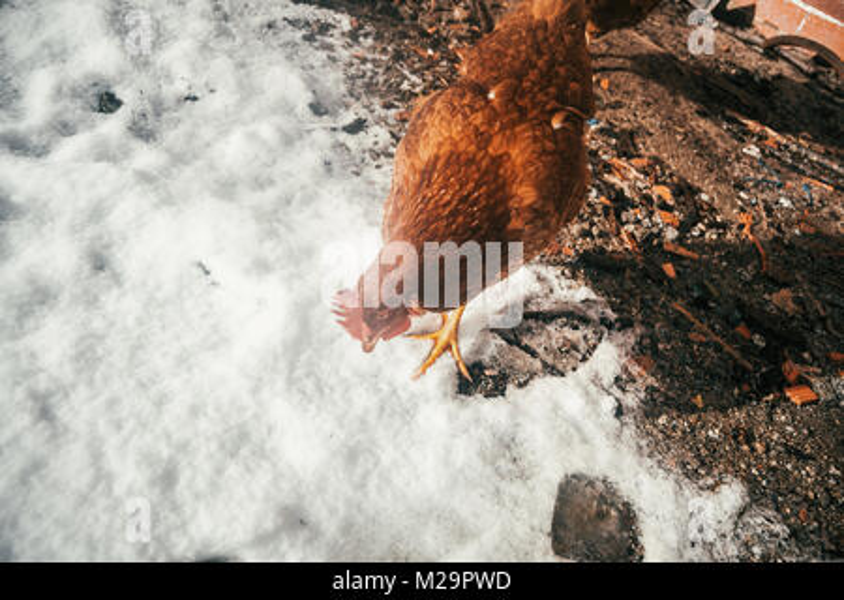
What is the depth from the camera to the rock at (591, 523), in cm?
78.0
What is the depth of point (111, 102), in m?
0.936
